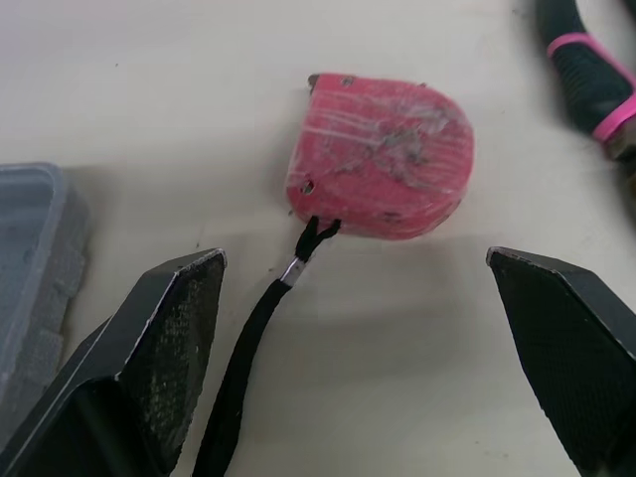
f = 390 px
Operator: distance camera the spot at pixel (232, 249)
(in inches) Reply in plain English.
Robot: The z-distance from the camera to the spot at pixel (232, 249) is 5.0 in.
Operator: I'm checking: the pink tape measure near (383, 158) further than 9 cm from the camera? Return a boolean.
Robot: True
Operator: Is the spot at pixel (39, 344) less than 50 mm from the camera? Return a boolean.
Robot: False
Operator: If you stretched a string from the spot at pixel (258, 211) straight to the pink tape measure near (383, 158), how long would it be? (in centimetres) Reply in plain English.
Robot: The pink tape measure near (383, 158) lies at a distance from the spot at pixel (258, 211) of about 4.5 cm.
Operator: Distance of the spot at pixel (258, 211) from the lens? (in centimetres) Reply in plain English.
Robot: Looking through the camera, the spot at pixel (258, 211) is about 13.3 cm away.
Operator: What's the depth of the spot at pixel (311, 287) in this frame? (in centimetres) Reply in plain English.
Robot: The z-distance from the camera to the spot at pixel (311, 287) is 11.8 cm.
